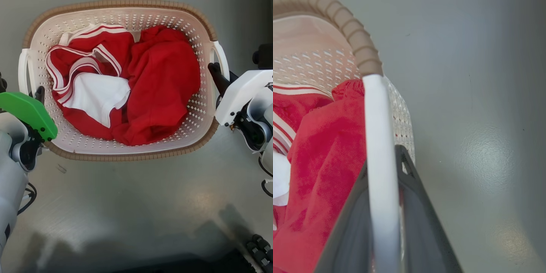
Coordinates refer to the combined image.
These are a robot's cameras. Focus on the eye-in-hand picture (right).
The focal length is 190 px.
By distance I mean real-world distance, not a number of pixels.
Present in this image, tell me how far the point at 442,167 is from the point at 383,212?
16.7cm

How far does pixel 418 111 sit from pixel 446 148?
0.185ft

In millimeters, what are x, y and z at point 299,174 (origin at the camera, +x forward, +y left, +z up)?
(136, 87, -31)

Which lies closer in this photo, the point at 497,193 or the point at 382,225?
the point at 382,225

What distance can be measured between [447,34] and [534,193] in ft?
0.652

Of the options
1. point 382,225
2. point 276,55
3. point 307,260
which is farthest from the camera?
point 276,55

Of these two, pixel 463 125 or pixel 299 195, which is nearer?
pixel 299 195

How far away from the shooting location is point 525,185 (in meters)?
0.209

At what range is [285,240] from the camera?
11.2 centimetres

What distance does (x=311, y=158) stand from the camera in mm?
140

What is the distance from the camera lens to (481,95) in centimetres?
21.8

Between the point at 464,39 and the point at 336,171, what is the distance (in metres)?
0.203

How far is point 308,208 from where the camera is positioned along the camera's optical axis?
0.386ft

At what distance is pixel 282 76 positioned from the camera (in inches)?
7.18

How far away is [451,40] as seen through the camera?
8.85 inches

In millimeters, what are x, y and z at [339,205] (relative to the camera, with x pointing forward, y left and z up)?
(120, 47, -47)

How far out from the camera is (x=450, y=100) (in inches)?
8.86
